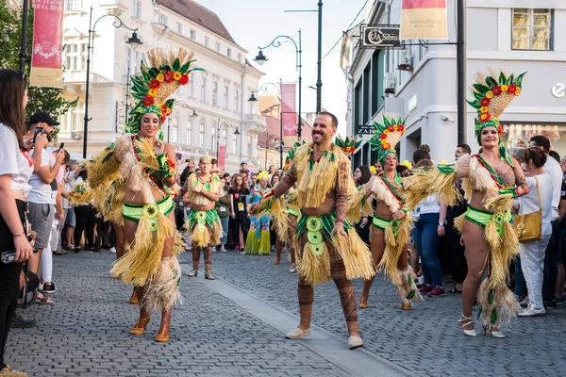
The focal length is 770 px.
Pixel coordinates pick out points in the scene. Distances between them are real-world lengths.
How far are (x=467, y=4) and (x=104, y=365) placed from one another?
16.1 meters

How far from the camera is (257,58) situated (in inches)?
1287

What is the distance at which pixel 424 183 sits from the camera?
26.8 feet

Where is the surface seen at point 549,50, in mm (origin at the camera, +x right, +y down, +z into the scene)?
(6809, -3531, 19562)

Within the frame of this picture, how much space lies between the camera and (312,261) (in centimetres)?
703

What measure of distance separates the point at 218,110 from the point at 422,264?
6720 cm

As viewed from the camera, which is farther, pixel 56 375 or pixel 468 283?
pixel 468 283

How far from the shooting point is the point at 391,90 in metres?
27.1

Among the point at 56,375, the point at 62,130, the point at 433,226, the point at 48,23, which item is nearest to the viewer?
the point at 56,375

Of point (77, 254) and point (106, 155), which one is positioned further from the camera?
point (77, 254)

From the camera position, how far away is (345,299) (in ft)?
23.3

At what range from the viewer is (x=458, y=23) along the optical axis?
12633mm

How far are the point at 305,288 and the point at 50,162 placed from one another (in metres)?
3.68

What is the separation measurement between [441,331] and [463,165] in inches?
68.1

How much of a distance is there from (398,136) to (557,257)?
2.60 meters

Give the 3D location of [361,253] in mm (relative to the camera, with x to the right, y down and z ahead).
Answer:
(730, 599, 7094)

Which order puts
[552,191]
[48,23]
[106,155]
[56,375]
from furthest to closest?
[48,23] → [552,191] → [106,155] → [56,375]

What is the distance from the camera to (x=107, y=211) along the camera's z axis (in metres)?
9.38

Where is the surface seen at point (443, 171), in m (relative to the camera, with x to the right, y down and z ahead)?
(1.65, -0.18, 7.86)

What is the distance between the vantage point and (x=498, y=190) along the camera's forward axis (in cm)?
749

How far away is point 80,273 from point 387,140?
239 inches

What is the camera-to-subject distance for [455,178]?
7.84 meters

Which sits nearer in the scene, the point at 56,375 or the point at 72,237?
the point at 56,375
